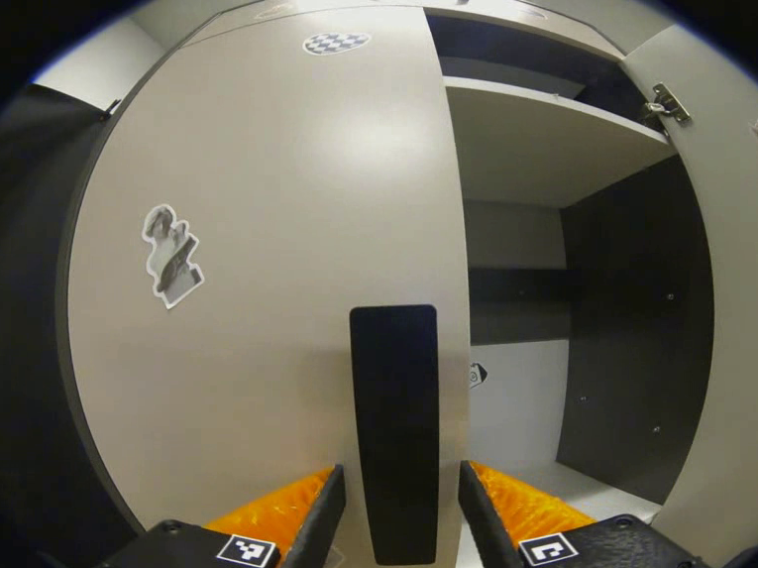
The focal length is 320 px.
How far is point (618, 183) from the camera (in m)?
0.283
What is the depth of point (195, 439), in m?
0.138
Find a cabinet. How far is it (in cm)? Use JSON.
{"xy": [526, 146], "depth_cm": 24.7}
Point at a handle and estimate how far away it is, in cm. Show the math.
Position in the image: (395, 434)
Edge pixels: (356, 437), (439, 434)
Apparent size = sqrt((439 - 356)^2 + (437 - 434)^2) = 83 px
Physical size ≈ 3.5 cm
Distance from the camera = focal length * physical size / apparent size = 320 * 3.5 / 83 = 13.5 cm
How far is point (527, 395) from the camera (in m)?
0.466
